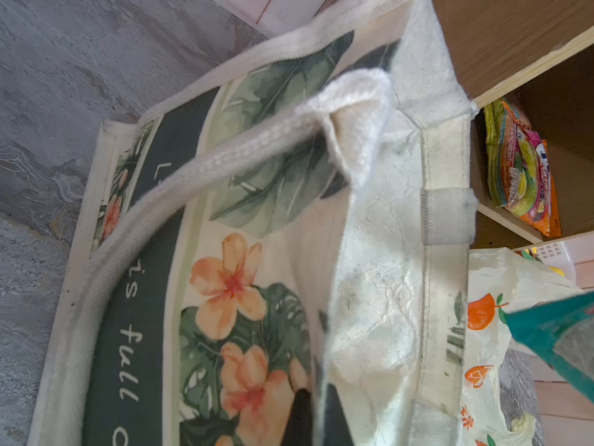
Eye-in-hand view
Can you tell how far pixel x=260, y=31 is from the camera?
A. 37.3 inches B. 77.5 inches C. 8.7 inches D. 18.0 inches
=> D.
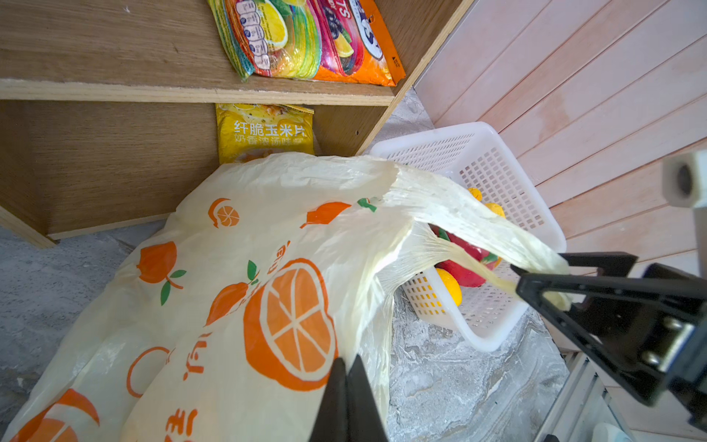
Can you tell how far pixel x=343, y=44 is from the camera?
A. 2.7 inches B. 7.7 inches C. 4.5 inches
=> B.
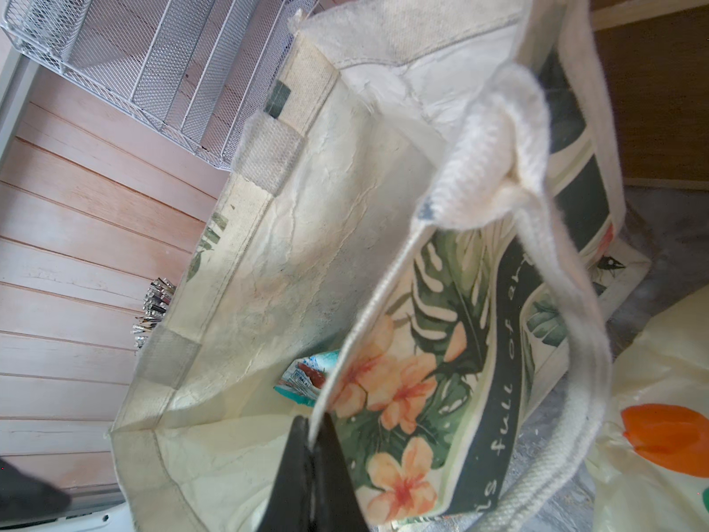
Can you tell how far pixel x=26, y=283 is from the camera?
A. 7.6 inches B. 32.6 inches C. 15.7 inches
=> C.
